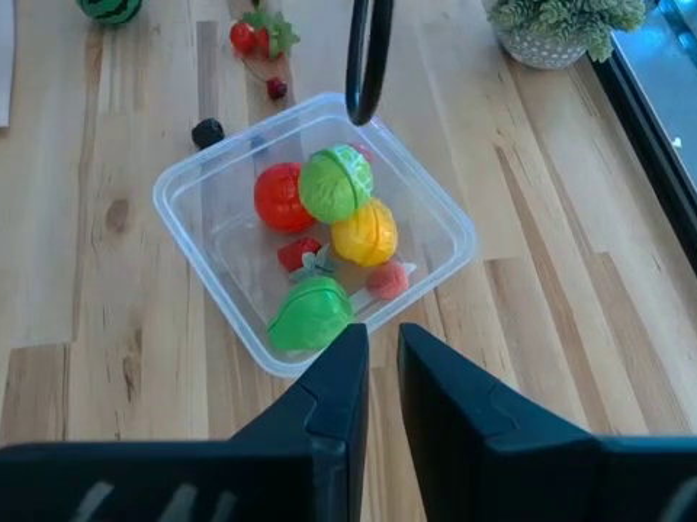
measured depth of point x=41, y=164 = 14.8in.
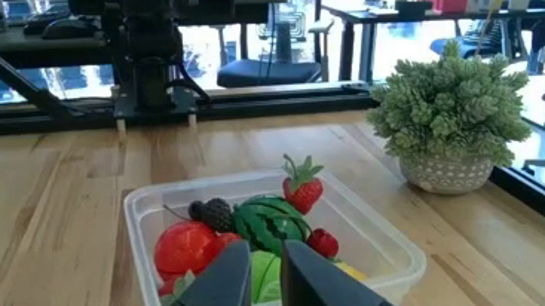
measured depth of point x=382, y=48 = 126.5in.
